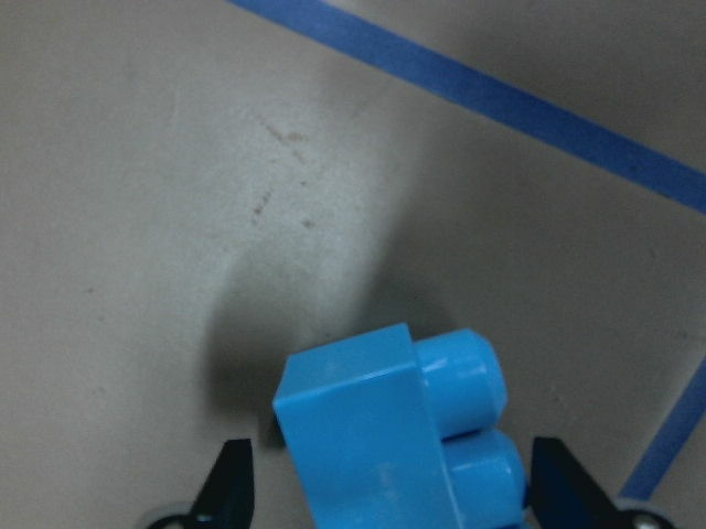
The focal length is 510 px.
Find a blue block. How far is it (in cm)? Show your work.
Position in the image: (386, 416)
Endpoints: (293, 459), (500, 415)
Span in pixels = √((500 - 293)² + (459 - 415)²) = 212 px
Actual span ≈ 5.4 cm
Distance = focal length · actual span / span in pixels = 510 · 5.4 / 212 = 13.0 cm
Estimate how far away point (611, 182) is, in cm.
14.5
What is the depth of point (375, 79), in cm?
13.9
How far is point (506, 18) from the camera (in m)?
0.135
